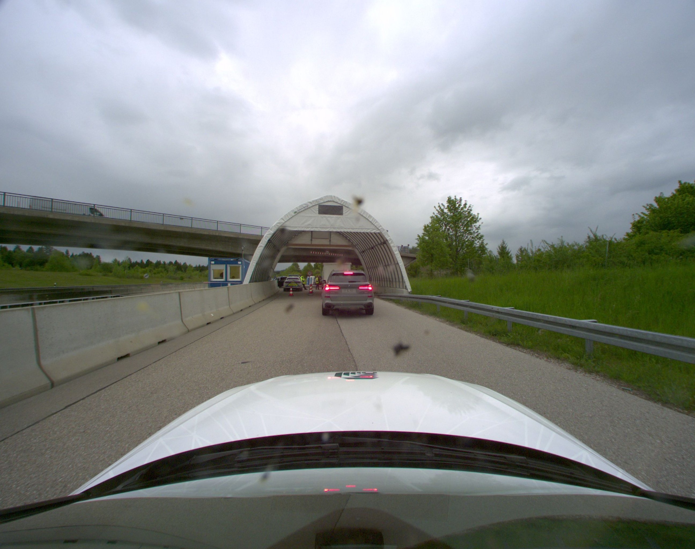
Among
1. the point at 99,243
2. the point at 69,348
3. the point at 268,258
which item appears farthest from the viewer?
the point at 99,243

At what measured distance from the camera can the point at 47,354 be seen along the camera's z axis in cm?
382

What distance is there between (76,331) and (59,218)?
27550 mm

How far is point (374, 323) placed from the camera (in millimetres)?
8092

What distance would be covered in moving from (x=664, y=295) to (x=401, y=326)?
6068mm

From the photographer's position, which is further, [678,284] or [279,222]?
[279,222]

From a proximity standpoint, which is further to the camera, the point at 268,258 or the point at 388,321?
the point at 268,258

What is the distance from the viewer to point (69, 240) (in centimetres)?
2732

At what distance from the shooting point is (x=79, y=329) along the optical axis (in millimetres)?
4328

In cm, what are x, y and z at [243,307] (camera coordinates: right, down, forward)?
(-509, 160, 1215)

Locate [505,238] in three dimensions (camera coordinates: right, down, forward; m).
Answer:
(33.81, -7.57, 57.61)

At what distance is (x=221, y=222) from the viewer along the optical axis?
2966cm

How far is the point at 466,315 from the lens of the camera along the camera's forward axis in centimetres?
865

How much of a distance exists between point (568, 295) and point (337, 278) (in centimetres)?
733

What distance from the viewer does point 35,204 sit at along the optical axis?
2458 centimetres

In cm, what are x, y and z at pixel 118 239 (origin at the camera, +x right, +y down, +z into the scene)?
(-2342, -329, 2607)

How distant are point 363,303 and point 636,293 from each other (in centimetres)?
704

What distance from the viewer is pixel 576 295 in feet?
26.2

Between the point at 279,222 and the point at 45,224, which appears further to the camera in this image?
the point at 45,224

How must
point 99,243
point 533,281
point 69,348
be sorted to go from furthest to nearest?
1. point 99,243
2. point 533,281
3. point 69,348

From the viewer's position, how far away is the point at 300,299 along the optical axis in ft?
54.8

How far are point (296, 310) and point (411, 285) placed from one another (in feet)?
33.8

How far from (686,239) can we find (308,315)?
49.7 ft
